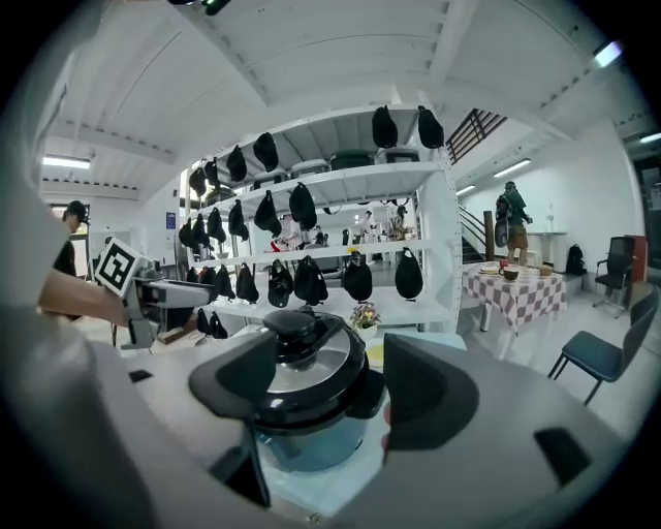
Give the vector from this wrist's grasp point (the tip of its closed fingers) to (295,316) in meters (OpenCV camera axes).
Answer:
(-0.048, 0.040, 0.139)

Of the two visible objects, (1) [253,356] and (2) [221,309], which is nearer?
(1) [253,356]

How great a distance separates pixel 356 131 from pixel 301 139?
16.37 inches

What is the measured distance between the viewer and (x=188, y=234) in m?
1.013

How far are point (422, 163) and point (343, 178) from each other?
448 mm

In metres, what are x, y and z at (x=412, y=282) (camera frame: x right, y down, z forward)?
(0.411, 0.111, 0.712)

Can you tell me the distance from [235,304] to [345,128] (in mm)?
1522

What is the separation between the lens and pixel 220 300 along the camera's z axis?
3.666 feet

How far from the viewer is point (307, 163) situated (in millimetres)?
1024

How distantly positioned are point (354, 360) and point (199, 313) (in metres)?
1.519

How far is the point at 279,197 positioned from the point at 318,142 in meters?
0.550

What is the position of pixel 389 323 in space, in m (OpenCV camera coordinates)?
(0.348, 0.366, 0.826)

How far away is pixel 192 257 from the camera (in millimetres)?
1108

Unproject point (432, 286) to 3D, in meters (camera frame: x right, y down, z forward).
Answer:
(0.862, 0.223, 1.160)

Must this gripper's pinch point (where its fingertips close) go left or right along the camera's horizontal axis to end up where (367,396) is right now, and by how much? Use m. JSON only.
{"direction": "right", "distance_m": 0.063}

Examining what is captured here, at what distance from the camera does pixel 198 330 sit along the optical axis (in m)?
1.102

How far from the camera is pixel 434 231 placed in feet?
3.582

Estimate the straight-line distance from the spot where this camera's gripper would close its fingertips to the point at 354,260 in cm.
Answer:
71.1

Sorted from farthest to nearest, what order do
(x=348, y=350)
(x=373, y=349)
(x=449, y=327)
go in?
(x=449, y=327) > (x=373, y=349) > (x=348, y=350)

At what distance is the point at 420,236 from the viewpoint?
125.8 centimetres

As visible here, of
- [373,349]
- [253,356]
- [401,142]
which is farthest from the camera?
[401,142]

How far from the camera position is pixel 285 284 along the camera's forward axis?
92.8 cm

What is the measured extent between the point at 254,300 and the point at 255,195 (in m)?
0.683

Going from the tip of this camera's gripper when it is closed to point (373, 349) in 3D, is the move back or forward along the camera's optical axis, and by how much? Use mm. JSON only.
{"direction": "forward", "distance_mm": 412}

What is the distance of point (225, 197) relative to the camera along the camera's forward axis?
3.962 feet

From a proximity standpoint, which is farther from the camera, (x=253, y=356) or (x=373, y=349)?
(x=373, y=349)

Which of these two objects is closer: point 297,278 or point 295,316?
point 295,316
